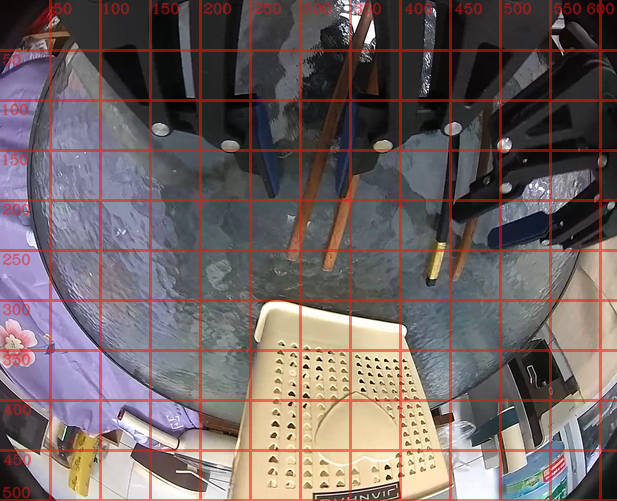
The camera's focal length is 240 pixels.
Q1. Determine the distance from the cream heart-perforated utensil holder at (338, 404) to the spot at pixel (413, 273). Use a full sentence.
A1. distance from the cream heart-perforated utensil holder at (338, 404) to the spot at pixel (413, 273) is roughly 0.108 m

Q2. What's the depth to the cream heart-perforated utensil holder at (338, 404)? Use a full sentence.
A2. The range from the camera to the cream heart-perforated utensil holder at (338, 404) is 0.122 m.

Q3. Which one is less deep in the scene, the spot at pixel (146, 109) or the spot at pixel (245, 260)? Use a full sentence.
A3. Measured from the camera, the closer of the spot at pixel (146, 109) and the spot at pixel (245, 260) is the spot at pixel (146, 109).

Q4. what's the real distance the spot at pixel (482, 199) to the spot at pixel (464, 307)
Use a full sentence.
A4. The straight-line distance between the spot at pixel (482, 199) and the spot at pixel (464, 307) is 0.134 m.

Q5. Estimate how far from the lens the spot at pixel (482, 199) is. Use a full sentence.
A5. Looking through the camera, the spot at pixel (482, 199) is about 0.103 m away.

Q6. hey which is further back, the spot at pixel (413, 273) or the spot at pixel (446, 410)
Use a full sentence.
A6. For the spot at pixel (413, 273) versus the spot at pixel (446, 410), the deeper object is the spot at pixel (446, 410).

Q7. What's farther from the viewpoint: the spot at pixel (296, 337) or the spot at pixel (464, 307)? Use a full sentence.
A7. Between the spot at pixel (296, 337) and the spot at pixel (464, 307), the object deeper in the scene is the spot at pixel (464, 307).

